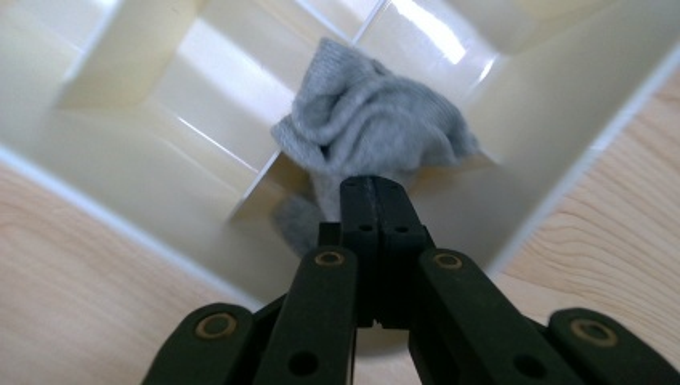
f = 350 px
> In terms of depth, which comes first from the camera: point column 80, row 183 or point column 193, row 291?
Point column 80, row 183, it seems.
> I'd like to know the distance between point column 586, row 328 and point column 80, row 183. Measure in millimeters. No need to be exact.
Estimated: 101 millimeters.
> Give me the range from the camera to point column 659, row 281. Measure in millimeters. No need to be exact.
The depth is 178 millimeters.
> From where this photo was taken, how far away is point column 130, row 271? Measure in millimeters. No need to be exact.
161 millimeters.
